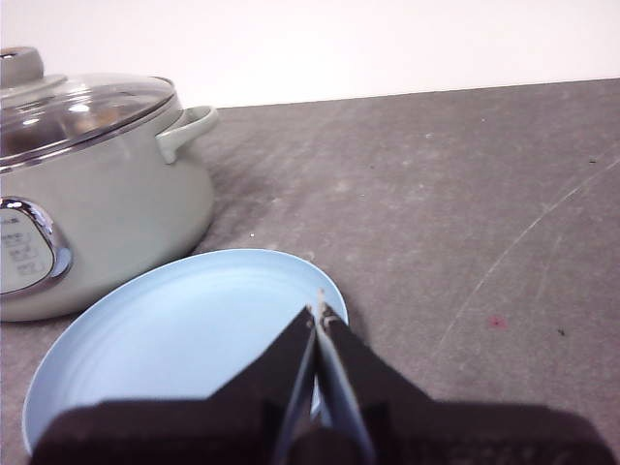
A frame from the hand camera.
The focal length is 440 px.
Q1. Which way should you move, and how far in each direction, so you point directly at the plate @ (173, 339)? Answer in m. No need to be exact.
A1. Left by 0.10 m, down by 0.11 m.

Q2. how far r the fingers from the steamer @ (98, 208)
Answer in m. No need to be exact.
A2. 0.24 m.

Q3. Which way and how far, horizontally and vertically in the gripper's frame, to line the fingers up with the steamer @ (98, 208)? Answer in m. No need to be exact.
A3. Left by 0.16 m, down by 0.03 m.

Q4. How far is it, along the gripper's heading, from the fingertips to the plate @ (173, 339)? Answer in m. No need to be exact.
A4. 0.15 m.

